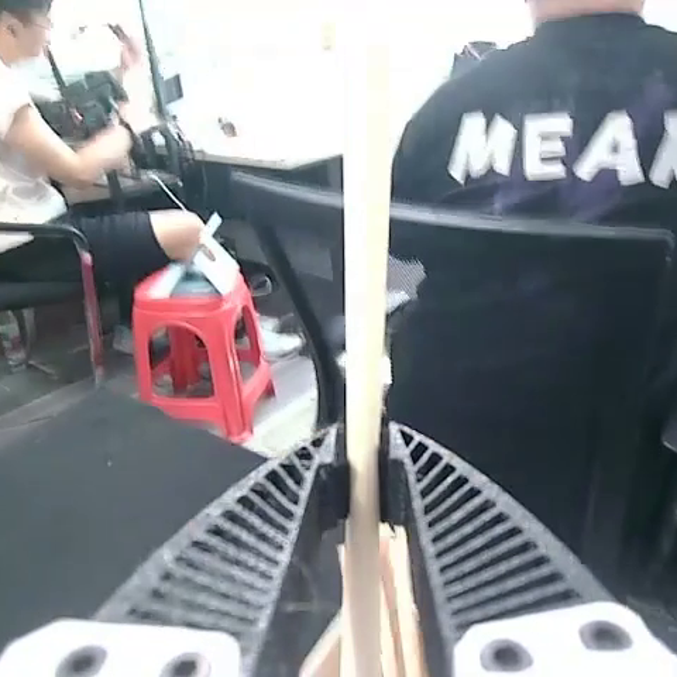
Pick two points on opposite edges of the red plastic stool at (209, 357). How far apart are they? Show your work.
Physical span ≈ 27.2 cm
Opposite edges: (134, 357), (263, 357)
Span in the image = 263 − 134 = 129 px
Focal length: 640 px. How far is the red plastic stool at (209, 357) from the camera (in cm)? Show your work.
Distance = focal length × physical span ÷ span in the image = 640 × 27.2 ÷ 129 = 134.9 cm
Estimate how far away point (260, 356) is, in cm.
148.1
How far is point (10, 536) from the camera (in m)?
0.489
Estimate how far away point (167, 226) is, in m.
1.399
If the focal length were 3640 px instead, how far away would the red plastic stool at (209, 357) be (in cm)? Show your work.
Distance = focal length × physical span ÷ span in the image = 3640 × 27.2 ÷ 129 = 767.5 cm
